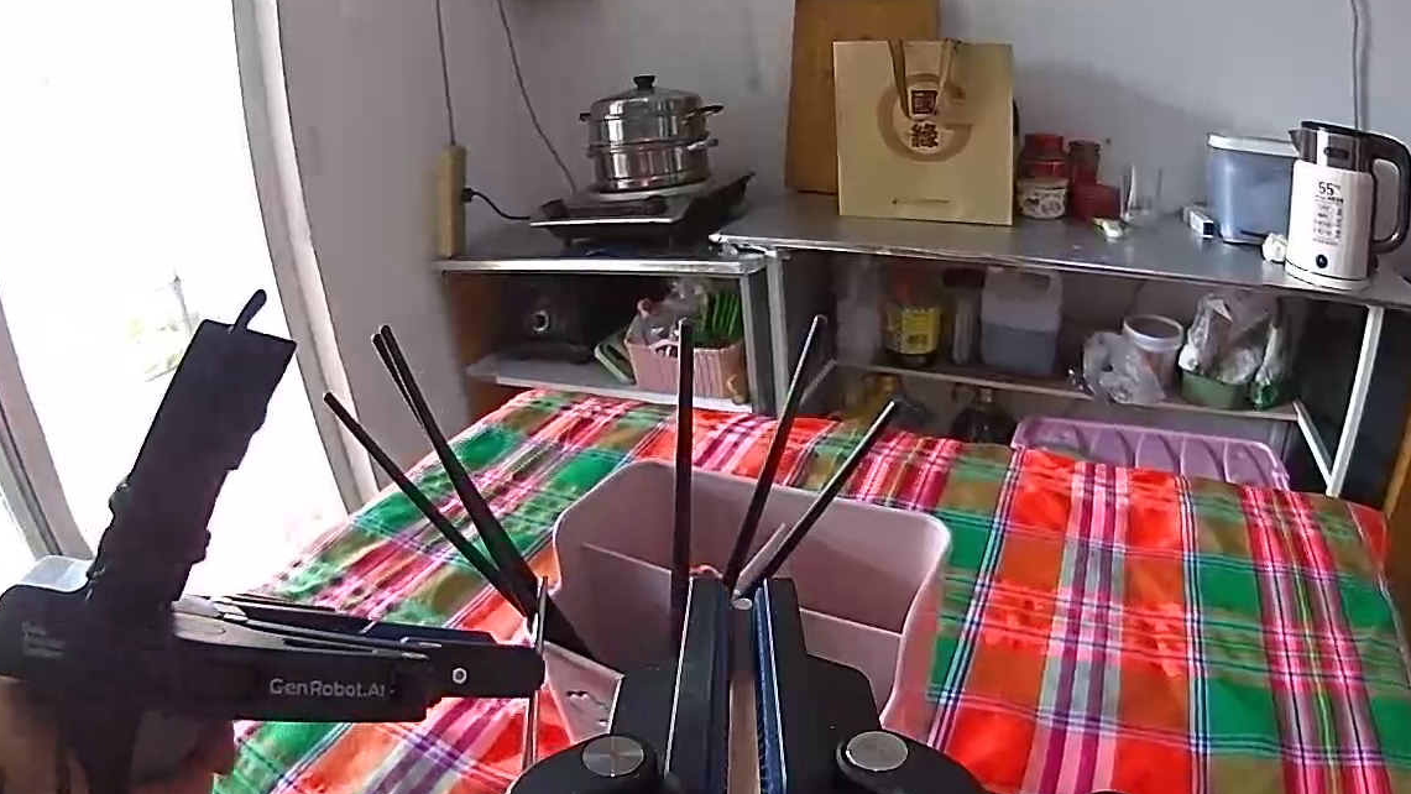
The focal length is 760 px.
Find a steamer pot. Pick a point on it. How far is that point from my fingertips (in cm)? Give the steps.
Where the fingertips would meet: at (738, 622), depth ≈ 12.9 cm
Steamer pot: at (647, 140), depth ≈ 139.4 cm
Ahead = object depth − fingertip depth = 139.4 − 12.9 = 126.5 cm
Right of the fingertips ≈ -16.4 cm
Down from the fingertips ≈ -55.8 cm
Total distance = √(ahead² + right² + down²) = √(126.5² + (-16.4)² + (-55.8)²) = 139.2 cm
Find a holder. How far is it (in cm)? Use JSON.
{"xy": [863, 560], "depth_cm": 30.3}
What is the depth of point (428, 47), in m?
1.361
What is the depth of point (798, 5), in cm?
144.7
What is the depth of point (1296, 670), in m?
0.330
